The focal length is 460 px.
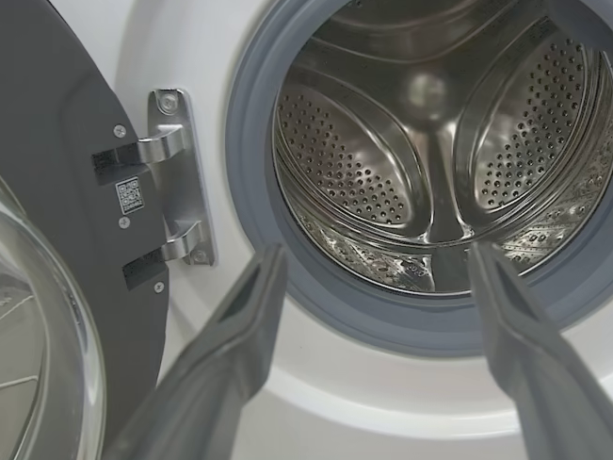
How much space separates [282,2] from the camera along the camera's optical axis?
31.6cm

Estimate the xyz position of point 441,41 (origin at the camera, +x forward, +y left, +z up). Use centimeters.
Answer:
(64.7, -19.1, 27.1)

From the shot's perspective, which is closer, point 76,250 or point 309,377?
point 76,250

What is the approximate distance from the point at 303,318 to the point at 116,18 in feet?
0.883

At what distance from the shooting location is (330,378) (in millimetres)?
453

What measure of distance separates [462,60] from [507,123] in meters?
0.120

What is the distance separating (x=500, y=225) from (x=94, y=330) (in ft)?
2.213

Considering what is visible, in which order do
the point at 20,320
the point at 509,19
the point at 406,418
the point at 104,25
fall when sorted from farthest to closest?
the point at 509,19, the point at 406,418, the point at 104,25, the point at 20,320

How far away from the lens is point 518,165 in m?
0.713

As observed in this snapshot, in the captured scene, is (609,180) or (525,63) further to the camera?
(525,63)

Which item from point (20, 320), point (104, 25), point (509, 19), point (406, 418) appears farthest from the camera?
point (509, 19)

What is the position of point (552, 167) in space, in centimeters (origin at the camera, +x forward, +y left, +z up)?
(70.3, -39.5, 10.2)

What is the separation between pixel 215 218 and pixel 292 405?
19.2cm

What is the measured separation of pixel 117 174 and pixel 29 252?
12.1 cm

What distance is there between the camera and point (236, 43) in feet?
1.096

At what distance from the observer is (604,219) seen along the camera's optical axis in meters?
0.368

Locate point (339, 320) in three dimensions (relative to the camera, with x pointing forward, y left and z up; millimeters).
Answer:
(421, -30, -81)

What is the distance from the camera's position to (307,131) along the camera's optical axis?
0.765 meters

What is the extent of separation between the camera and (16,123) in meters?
0.262

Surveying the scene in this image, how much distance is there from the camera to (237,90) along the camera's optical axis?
346 mm

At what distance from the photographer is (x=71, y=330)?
0.224 meters

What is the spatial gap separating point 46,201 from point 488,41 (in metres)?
0.594

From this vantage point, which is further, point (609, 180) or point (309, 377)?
point (309, 377)
